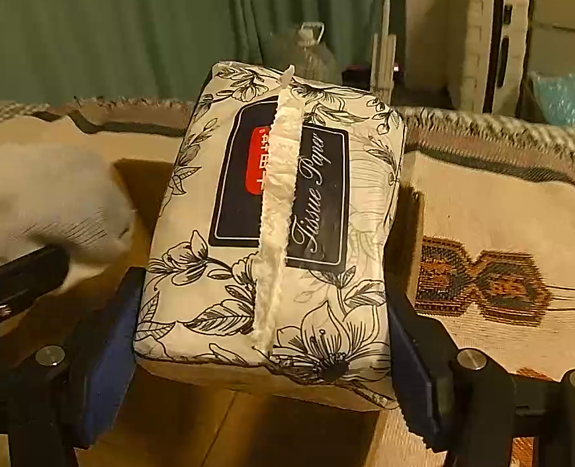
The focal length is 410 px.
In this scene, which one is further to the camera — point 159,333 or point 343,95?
point 343,95

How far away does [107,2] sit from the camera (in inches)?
42.87

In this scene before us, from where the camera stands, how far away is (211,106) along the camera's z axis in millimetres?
124

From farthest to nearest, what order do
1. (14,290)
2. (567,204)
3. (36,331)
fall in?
(567,204), (36,331), (14,290)

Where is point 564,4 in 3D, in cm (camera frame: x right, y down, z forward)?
(107.5, -79.8, 109.1)

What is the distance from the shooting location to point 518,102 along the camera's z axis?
4.585 ft

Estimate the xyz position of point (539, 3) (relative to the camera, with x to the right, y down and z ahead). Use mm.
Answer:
(966, -800, 1125)

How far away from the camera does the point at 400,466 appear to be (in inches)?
8.80

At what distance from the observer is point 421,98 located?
1.822m

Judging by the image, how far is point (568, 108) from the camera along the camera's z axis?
107.4 centimetres

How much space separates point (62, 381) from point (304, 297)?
0.189 ft

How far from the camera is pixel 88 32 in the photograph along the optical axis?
1.055 metres

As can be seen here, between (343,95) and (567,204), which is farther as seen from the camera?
(567,204)

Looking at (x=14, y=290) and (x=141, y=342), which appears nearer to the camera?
(x=141, y=342)

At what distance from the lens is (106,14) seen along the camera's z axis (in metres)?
1.107

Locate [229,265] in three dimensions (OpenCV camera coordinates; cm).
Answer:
(-1.4, 0.8, 9.9)

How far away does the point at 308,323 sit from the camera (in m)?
0.095

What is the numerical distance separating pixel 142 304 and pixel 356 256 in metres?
0.055

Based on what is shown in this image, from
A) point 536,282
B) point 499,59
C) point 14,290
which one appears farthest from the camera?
point 499,59

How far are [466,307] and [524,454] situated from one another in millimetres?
124

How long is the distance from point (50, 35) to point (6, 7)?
0.183m

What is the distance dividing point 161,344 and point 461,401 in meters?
0.068

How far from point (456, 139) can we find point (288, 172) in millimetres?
365
